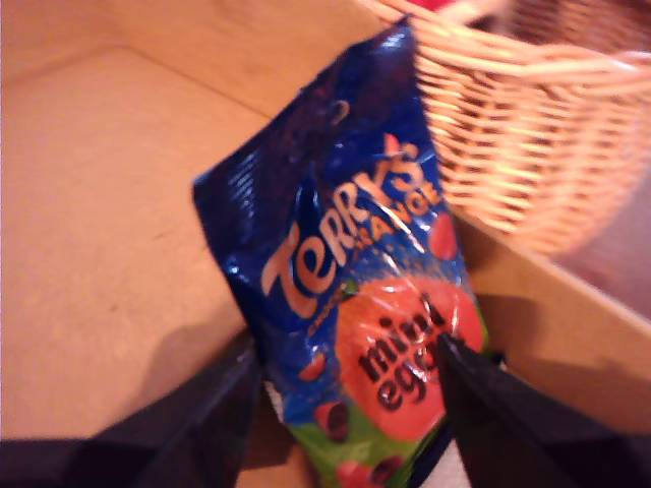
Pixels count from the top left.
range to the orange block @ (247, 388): Orange block not found
woven basket pixel: (509, 133)
the surface at (429, 69) depth from viewpoint: 170 mm
the surface at (411, 242) depth (from camera): 153 mm
